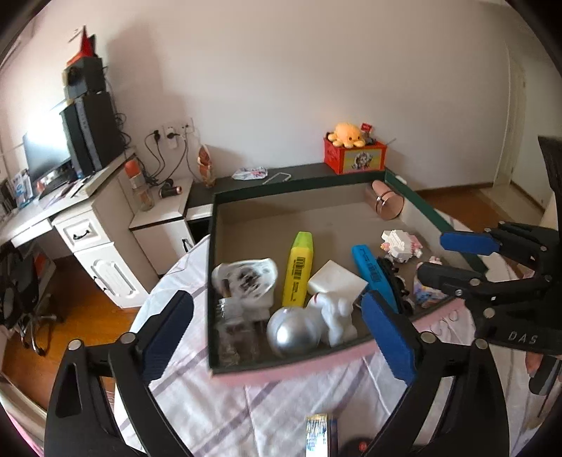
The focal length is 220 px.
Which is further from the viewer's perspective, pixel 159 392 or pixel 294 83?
pixel 294 83

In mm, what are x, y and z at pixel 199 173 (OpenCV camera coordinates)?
(-440, -334, 1168)

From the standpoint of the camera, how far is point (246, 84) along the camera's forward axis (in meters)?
0.929

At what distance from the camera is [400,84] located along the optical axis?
39.83 inches

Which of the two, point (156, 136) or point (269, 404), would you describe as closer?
point (269, 404)

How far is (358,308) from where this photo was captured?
194mm

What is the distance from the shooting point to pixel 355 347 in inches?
5.06

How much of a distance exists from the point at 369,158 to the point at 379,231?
3.216ft

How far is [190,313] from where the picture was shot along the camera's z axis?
0.338 feet

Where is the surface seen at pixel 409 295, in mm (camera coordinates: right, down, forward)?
(145, 70, 194)

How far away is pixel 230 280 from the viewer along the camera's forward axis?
0.184m

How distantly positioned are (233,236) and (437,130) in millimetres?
1858

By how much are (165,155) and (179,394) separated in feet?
3.955

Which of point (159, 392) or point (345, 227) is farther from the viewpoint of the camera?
point (345, 227)

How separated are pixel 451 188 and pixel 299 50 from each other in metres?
1.983

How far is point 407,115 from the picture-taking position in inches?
45.59

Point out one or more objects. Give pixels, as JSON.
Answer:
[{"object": "clear jar", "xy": [234, 329]}]

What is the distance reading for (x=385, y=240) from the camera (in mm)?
243
